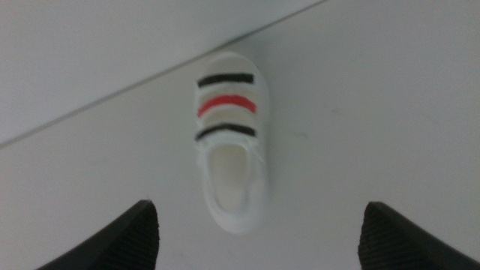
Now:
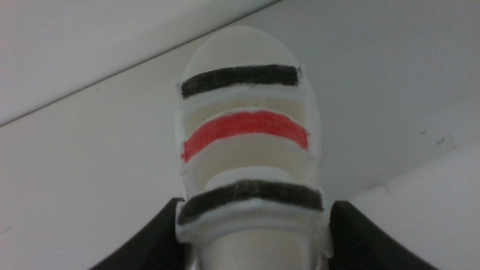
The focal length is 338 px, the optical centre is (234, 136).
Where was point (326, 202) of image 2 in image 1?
[278, 148]
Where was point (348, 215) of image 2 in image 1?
on the gripper
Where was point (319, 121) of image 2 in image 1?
[276, 107]
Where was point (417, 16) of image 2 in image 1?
[329, 52]
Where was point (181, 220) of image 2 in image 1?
on the gripper
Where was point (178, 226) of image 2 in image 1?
on the gripper
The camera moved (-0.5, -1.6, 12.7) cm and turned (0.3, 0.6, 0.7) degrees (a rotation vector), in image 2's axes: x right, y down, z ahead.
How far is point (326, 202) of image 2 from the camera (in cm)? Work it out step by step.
Same point in image 1: (278, 148)
Lens distortion: small
Corrected for the turn = (278, 148) rotated by (-0.3, -0.6, -0.7) degrees = (275, 149)
Parallax in y = 149 - 202 = -53 px
Pixels from centre = 149 - 136 = 13 px
Depth = (focal length · move down - pixels from centre · move ahead) / parallax = (338 · (-1.6) - 13 · 12.7) / (-53) = (-540.8 - 165.1) / (-53) = -705.9 / (-53) = 13.3 cm
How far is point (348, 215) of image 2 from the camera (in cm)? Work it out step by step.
Same point in image 1: it moves with the camera, so can't triangulate
Depth ≈ 10.2 cm
